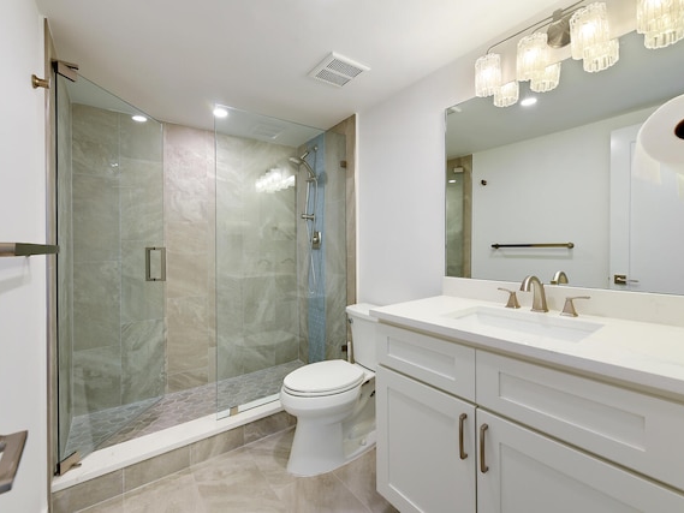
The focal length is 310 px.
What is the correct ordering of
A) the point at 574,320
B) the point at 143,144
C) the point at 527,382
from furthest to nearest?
the point at 143,144 → the point at 574,320 → the point at 527,382

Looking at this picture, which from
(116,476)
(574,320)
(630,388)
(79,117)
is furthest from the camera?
(79,117)

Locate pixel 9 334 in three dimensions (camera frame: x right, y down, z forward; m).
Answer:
(-1.01, 0.24, 0.90)

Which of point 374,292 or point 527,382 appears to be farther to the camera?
point 374,292

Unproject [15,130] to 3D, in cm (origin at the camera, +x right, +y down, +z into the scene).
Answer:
(-110, -42, 100)

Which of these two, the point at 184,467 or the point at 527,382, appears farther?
the point at 184,467

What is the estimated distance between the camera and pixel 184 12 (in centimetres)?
130

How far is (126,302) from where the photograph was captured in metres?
2.10

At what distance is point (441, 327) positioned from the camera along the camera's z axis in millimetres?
1095

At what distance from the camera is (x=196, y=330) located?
2.52 m

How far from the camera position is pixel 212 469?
5.53 ft

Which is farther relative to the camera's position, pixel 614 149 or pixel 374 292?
pixel 374 292

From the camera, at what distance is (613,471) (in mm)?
759

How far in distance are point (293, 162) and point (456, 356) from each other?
2.00 meters

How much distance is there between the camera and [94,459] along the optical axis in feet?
4.99

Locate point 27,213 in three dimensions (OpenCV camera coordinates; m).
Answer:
(-1.17, -0.16, 1.11)

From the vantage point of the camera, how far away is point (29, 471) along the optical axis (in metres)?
1.11

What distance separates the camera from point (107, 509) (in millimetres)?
1418

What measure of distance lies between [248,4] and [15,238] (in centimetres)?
124

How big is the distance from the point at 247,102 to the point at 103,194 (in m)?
1.13

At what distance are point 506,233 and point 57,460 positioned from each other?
2406 millimetres

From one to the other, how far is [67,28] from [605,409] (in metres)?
2.43

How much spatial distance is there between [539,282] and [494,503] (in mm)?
838
